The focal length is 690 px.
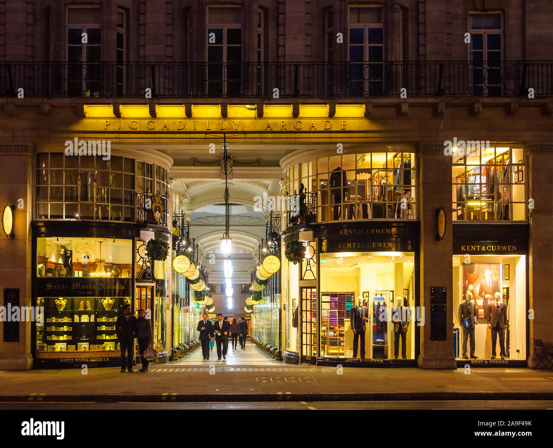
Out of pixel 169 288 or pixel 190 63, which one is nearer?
pixel 190 63

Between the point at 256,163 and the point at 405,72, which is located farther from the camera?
the point at 256,163

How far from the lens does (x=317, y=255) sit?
2102 centimetres

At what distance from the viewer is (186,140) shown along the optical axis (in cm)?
2038

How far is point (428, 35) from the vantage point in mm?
20703

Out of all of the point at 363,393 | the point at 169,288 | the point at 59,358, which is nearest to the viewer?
the point at 363,393

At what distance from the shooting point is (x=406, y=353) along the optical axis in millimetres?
20500

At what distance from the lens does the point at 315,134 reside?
66.6 ft

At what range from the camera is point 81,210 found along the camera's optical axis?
2044 cm

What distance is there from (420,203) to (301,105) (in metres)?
4.53

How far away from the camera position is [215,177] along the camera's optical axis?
2719cm

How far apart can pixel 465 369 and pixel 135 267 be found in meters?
10.2

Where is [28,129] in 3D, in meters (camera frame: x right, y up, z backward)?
(-7.17, 2.75, -19.95)

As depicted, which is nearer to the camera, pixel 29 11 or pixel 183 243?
pixel 29 11

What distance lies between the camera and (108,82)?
20.7 m

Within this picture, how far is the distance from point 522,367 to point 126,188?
12.9 meters

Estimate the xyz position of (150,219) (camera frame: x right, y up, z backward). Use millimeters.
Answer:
(-3996, 155, -21844)

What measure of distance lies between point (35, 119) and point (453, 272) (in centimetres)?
1319

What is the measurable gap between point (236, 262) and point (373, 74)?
149ft

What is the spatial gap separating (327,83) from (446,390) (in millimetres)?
9897

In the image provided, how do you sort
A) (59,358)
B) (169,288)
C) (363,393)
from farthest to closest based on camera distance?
(169,288) > (59,358) > (363,393)

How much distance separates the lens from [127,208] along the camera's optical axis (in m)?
21.3
